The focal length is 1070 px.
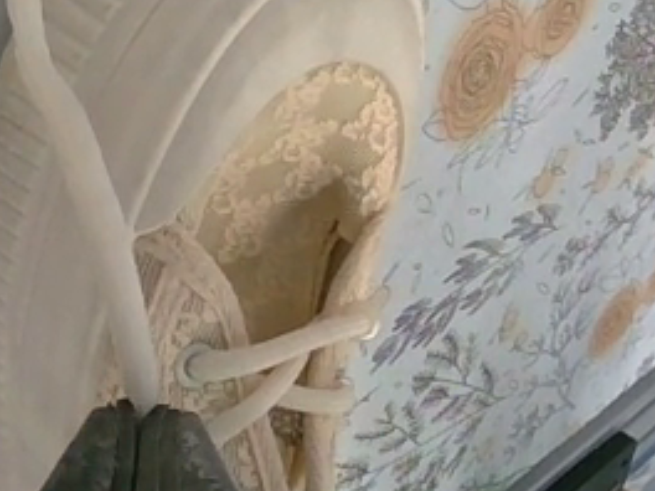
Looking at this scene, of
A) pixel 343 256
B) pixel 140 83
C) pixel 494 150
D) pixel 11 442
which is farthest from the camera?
pixel 494 150

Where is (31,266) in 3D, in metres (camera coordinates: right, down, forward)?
(-0.056, 0.004, 0.196)

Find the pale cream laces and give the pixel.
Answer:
(63, 112)

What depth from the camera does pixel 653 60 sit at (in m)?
0.432

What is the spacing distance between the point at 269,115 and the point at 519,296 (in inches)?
10.09

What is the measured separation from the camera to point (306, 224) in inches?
9.48

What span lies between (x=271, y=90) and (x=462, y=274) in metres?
0.212

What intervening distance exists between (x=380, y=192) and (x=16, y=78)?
0.084 m

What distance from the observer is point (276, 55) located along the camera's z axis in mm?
188

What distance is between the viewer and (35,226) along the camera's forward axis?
19.3 cm

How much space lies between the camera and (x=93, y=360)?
0.196m

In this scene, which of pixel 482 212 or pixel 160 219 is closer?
pixel 160 219

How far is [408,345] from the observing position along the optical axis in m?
0.383

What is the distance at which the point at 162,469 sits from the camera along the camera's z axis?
0.368 feet

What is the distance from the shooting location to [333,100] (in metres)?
0.210

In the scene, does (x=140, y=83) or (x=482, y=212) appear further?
(x=482, y=212)

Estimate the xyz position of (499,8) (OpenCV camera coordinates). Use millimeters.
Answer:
(50, -71, 335)

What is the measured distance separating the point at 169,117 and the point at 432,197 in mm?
181
